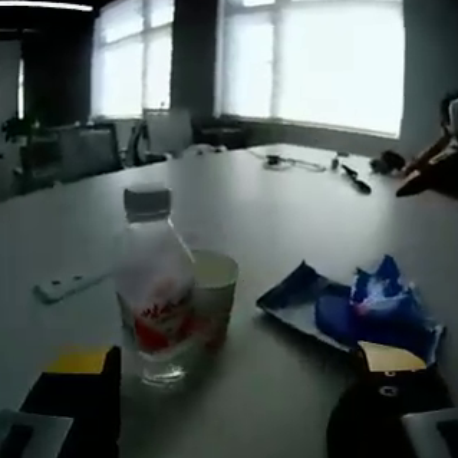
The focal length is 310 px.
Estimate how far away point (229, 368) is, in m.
0.26
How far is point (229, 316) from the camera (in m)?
0.28
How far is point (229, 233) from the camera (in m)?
0.57
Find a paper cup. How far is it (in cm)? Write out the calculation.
Location: (214, 269)
Opposite edges: (214, 252), (218, 345)
Span in pixels = sqrt((218 - 214)^2 + (345 - 252)^2) = 93 px
Real span: about 9.5 cm
Distance = focal length * real span / span in pixels = 310 * 9.5 / 93 = 31.7 cm
